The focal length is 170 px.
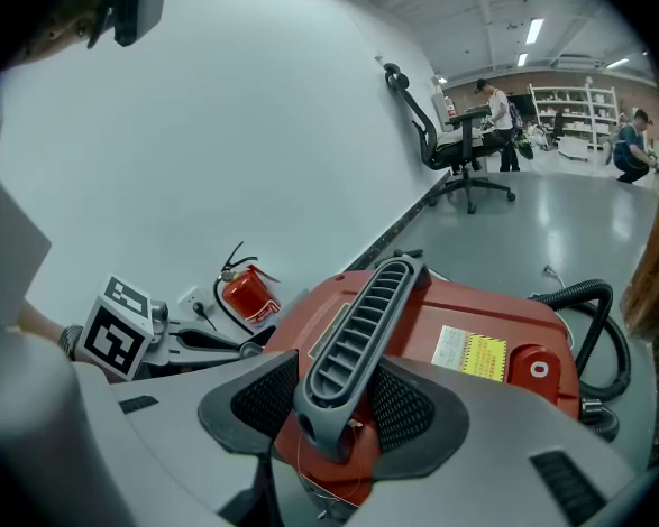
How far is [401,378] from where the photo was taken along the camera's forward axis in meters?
0.068

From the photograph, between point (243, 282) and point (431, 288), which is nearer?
point (431, 288)

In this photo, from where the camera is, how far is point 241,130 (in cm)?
47.8

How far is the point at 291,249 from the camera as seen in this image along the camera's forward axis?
2.188ft

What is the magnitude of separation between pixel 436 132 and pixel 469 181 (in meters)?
0.475

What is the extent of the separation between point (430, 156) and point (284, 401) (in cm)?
139.5

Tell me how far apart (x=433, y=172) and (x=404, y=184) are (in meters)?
0.669

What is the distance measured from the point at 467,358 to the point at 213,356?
0.253 m

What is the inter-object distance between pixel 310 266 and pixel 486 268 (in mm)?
774

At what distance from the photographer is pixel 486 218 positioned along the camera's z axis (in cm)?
81.8

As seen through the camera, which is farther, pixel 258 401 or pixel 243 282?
pixel 243 282

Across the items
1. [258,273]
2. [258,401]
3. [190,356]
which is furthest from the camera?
[258,273]

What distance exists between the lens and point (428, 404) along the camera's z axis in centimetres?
5.0

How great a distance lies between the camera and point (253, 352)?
166 mm

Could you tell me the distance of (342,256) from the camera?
833 millimetres

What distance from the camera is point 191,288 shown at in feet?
1.517

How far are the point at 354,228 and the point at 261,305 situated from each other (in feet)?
1.917

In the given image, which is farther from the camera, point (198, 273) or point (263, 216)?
point (263, 216)

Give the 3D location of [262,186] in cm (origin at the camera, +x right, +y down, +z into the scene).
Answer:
(-24.3, -27.8, 56.2)

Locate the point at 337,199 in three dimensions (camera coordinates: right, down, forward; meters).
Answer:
(0.036, -0.303, 0.767)

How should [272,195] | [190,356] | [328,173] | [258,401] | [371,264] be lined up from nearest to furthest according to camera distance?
[258,401]
[190,356]
[272,195]
[328,173]
[371,264]

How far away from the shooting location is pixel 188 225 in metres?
0.437

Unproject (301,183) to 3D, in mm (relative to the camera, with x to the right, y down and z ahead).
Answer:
(-114, -327, 650)
